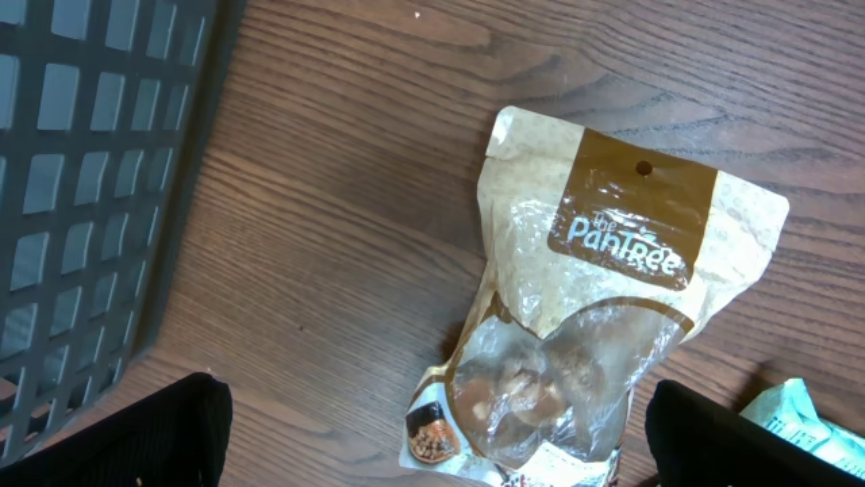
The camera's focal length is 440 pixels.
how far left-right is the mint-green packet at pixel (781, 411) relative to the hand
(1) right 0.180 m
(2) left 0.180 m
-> (1) right 0.180 m
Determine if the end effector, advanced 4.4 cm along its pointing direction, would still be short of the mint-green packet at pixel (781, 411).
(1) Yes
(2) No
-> (1) Yes
